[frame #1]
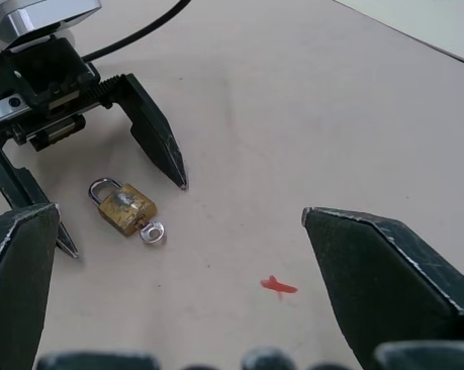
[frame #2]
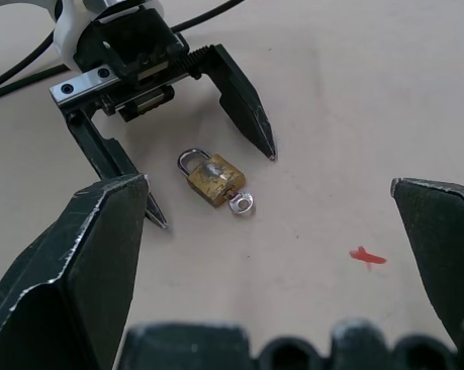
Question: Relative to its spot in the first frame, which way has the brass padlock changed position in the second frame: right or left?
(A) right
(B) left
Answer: (A) right

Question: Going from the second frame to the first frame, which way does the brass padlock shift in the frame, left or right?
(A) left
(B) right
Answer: (A) left

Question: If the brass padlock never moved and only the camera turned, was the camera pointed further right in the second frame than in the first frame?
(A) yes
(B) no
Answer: (B) no

